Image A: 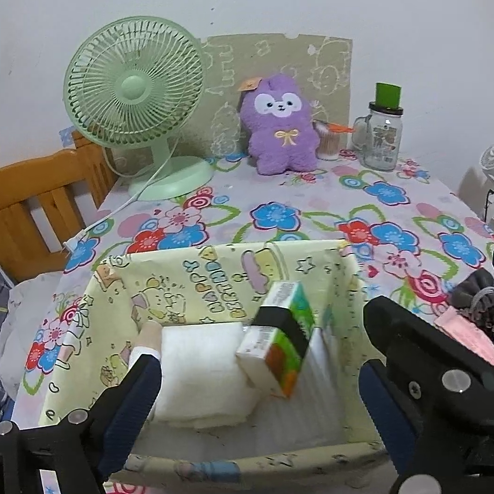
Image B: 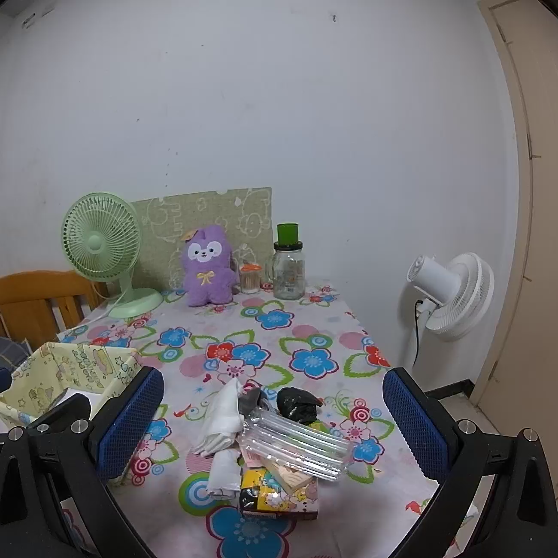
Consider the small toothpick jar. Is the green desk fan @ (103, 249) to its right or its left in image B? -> left
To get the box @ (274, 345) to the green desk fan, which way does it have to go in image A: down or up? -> up
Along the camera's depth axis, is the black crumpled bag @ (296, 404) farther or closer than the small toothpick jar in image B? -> closer
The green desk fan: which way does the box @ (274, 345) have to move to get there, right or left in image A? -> left
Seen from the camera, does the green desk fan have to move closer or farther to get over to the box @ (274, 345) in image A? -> closer
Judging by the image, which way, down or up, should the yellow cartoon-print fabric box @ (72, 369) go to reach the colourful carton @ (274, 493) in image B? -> down
